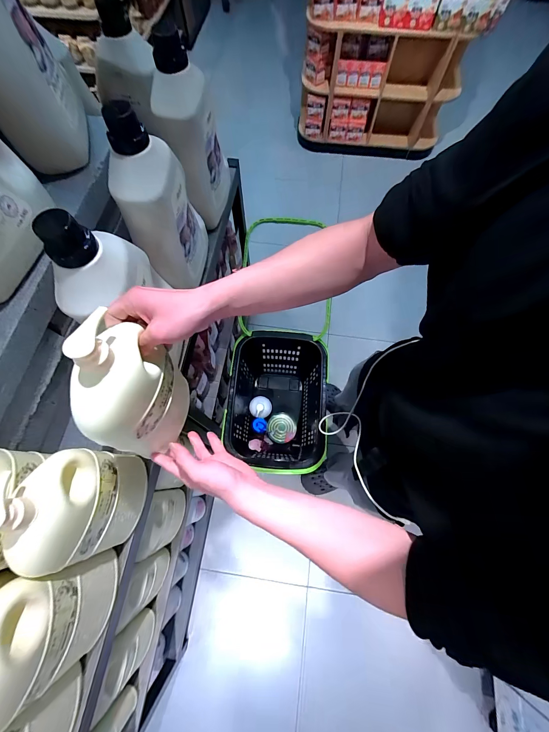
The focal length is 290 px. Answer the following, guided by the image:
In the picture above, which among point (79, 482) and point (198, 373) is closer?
point (79, 482)

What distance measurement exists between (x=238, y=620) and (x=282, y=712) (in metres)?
0.36

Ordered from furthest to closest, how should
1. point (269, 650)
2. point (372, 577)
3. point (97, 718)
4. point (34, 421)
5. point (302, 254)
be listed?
point (269, 650) > point (97, 718) > point (34, 421) > point (302, 254) > point (372, 577)

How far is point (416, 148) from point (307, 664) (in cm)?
318.6

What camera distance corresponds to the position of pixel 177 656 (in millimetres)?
1057

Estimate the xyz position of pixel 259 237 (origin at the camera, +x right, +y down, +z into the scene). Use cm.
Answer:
(-9.8, -85.8, 193.2)

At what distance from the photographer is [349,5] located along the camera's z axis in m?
1.56

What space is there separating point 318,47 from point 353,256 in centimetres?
226.1

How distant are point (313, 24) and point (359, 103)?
0.48 m

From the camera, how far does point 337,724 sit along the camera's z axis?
1.23 metres

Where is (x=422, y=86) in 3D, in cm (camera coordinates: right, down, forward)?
(96.1, -182.1, 188.4)

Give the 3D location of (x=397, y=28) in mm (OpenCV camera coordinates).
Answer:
(673, -1839, 1579)

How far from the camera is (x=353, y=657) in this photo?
141.8cm

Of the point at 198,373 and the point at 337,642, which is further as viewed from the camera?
the point at 337,642

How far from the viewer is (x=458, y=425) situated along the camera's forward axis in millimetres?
270

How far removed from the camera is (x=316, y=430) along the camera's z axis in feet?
3.68

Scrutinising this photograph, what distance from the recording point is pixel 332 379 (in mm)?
1801

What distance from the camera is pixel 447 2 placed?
1486mm

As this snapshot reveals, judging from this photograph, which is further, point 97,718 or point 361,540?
point 97,718

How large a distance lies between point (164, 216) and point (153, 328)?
0.31 m

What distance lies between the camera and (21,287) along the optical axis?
17.69 inches

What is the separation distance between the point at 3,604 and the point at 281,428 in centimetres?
106.3

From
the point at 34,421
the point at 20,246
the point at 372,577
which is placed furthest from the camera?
the point at 34,421
